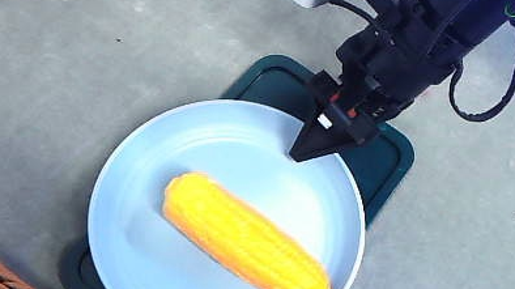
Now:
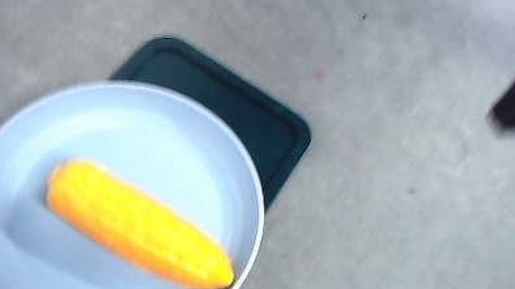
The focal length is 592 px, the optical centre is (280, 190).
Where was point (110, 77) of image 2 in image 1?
[222, 94]
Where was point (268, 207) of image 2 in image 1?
[369, 226]
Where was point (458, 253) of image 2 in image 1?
out of view
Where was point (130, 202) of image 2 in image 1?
[238, 215]
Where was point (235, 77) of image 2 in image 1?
hidden
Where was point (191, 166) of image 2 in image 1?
[295, 182]
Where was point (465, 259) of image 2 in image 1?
out of view
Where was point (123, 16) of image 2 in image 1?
[236, 34]
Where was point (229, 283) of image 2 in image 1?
out of view
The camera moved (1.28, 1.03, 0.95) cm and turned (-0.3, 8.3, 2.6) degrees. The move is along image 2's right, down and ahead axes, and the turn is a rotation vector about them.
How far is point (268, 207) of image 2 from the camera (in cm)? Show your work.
In image 1: (369, 226)
Lens distortion: small
Corrected for the turn = (369, 226) rotated by (0.3, -8.3, -2.6) degrees = (284, 220)
Shift in x = 284 - 268 = 16 px
Pixels from centre = 284 - 280 = 4 px
Depth = (focal length * move right - pixels from centre * move ahead) / shift = (592 * 1.28 - 4 * 0.95) / 16 = (757.76 - 3.8) / 16 = 753.96 / 16 = 47.1 cm
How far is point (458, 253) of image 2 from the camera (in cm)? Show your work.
In image 1: out of view, so can't triangulate
Depth by eye: about 49.2 cm
